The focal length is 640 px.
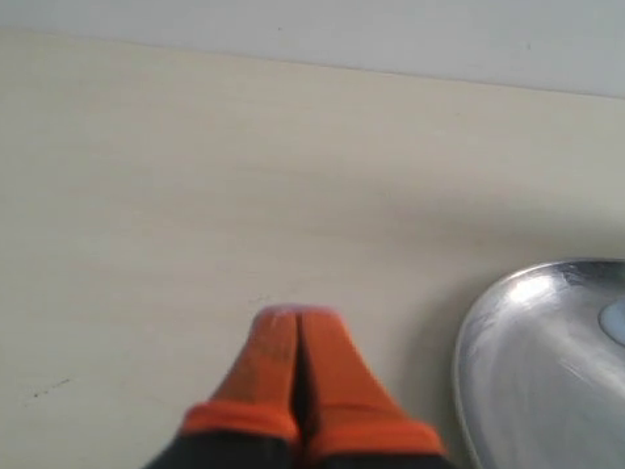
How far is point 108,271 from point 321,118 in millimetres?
258

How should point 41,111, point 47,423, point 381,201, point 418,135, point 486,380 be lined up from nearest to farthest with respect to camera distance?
1. point 47,423
2. point 486,380
3. point 381,201
4. point 41,111
5. point 418,135

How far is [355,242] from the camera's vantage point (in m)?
0.44

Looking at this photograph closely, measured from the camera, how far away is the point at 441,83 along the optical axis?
2.163 ft

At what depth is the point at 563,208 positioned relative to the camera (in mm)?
501

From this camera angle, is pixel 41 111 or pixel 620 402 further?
pixel 41 111

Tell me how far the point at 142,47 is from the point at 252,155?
0.738 feet

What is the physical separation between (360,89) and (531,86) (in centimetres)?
18.5

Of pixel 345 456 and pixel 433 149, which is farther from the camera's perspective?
pixel 433 149

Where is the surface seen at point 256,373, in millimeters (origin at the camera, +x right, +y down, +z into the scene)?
(-8, 20, 93)

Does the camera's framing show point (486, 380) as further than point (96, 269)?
No

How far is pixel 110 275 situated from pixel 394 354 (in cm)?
17.1

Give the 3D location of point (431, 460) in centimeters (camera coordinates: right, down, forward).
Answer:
(1.3, 2.5, 7.6)

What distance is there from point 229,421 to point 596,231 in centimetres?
45.5

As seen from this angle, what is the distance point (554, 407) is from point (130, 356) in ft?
0.72

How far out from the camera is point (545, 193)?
513mm

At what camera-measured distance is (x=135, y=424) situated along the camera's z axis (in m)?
0.31

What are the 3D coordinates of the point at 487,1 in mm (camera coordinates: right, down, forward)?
(168, -223, 614)

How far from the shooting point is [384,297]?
397 millimetres

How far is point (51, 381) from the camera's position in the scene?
32.2 centimetres

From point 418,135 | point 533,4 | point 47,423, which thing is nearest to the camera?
point 47,423

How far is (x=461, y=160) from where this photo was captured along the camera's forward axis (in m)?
0.54

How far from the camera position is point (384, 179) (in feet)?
1.65
